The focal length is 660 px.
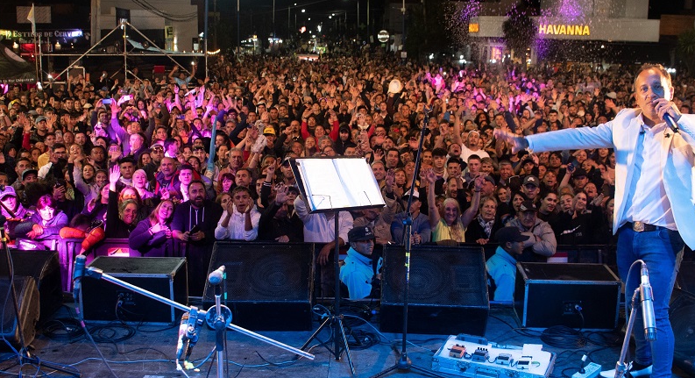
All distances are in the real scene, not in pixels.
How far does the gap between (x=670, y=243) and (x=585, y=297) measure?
1.49 m

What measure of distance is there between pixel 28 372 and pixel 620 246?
394cm

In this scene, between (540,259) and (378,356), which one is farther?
(540,259)

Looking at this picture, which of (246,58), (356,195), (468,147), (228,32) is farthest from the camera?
(228,32)

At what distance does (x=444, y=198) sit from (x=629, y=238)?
9.28 feet

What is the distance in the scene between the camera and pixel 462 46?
4353 centimetres

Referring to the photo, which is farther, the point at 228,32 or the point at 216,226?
the point at 228,32

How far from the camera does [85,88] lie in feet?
51.3

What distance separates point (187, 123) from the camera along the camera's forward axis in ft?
33.7

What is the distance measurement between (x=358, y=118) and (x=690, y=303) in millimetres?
7409

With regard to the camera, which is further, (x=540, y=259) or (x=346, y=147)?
(x=346, y=147)

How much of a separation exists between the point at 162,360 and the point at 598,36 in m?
38.1

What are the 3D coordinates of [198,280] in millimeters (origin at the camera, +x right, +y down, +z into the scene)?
(-1345, 824, 5993)

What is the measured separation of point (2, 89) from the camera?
18.2 metres

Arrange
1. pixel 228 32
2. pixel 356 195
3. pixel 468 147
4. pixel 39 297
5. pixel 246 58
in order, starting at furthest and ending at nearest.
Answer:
pixel 228 32, pixel 246 58, pixel 468 147, pixel 39 297, pixel 356 195

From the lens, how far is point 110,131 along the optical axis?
1067 centimetres

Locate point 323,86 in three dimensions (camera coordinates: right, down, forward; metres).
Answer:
(-0.67, -2.94, 18.81)

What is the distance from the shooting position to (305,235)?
6.25 meters

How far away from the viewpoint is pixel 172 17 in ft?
95.8

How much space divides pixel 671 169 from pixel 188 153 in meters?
6.04

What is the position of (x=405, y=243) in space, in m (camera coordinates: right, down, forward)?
(0.39, 0.36, 4.39)

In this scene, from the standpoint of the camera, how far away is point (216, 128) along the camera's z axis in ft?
32.5

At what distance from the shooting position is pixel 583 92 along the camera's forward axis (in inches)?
671
